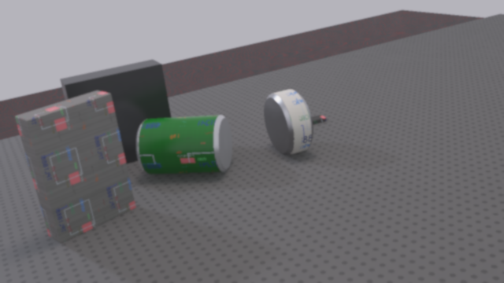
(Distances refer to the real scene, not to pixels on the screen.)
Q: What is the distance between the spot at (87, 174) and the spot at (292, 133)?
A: 25.7 cm
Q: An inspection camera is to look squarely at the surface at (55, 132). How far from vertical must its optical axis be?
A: 90°
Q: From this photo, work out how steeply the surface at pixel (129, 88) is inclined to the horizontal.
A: 90°
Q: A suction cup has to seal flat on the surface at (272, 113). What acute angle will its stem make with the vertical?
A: 90°
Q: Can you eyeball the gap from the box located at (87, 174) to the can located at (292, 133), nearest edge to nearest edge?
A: 20.8 cm
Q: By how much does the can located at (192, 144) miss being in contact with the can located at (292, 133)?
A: 5.5 cm
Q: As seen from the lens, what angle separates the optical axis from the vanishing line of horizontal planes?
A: 21°
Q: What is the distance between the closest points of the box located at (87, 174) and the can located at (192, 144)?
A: 5.1 cm
